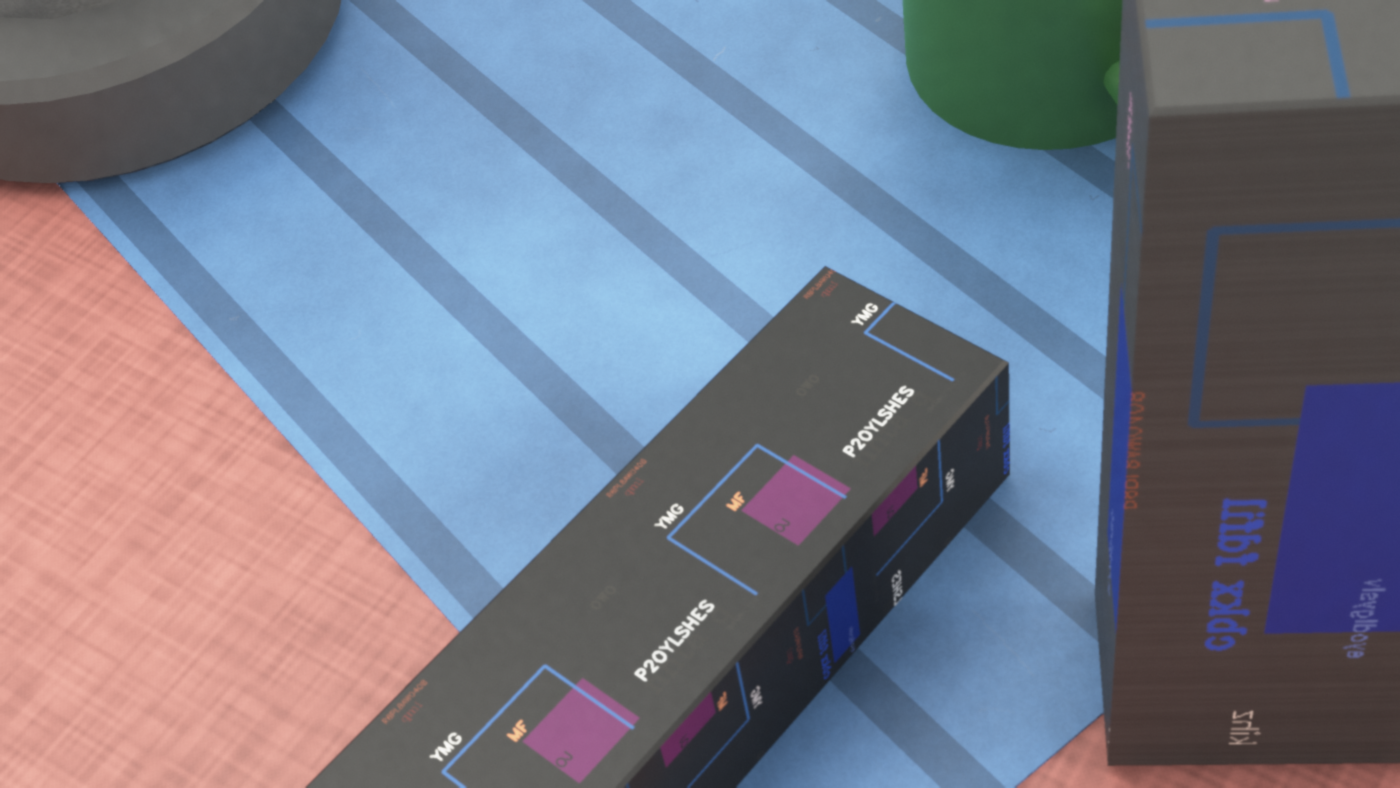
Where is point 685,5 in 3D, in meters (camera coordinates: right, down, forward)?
(-0.004, -0.101, 0.534)

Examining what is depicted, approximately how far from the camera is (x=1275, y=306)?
0.279 m

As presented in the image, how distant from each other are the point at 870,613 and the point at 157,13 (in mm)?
238

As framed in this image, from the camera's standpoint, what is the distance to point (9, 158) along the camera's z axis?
1.674ft

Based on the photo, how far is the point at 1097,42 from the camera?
1.507 feet

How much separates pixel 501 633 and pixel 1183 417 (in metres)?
0.135

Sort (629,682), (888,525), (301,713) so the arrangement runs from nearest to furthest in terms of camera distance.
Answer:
(629,682), (888,525), (301,713)

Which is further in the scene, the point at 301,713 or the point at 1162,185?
the point at 301,713

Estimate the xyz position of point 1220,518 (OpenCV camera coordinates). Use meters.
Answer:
(0.081, 0.019, 0.319)

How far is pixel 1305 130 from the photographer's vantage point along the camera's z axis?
25.4 centimetres

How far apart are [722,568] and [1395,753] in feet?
0.417

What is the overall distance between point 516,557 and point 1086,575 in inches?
4.64

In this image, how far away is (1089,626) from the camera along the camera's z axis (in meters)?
0.402

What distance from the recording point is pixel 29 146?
19.89 inches

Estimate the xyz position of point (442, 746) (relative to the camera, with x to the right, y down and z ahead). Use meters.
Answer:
(-0.045, 0.062, 0.359)

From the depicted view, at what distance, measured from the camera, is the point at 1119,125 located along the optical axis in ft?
0.989

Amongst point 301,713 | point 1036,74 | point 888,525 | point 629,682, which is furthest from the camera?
point 1036,74

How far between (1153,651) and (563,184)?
20.8 centimetres

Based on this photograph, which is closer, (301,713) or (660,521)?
(660,521)

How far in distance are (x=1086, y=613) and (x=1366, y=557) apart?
0.087 meters

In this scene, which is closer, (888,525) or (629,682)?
(629,682)

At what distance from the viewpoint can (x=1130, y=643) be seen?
34.8cm

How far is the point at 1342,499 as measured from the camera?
31.3cm
